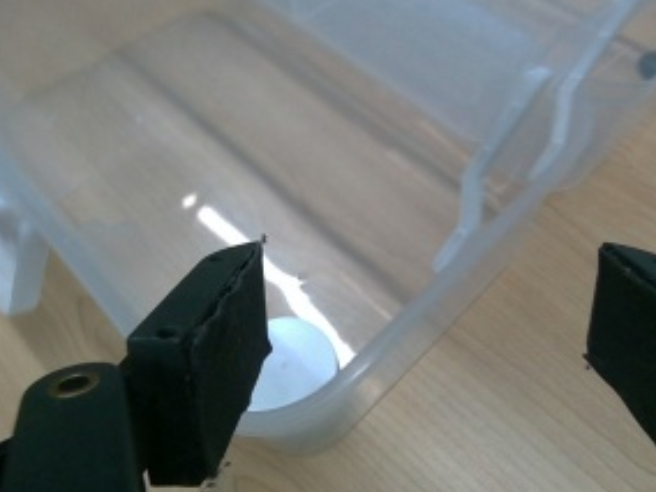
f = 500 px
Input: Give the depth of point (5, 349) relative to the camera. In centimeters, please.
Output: 26.7
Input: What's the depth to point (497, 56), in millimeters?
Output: 352
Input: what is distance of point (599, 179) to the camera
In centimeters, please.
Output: 29.3
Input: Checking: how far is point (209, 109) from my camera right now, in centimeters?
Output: 34.6
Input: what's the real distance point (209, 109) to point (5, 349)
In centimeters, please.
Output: 18.1
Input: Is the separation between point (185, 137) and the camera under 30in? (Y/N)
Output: Y
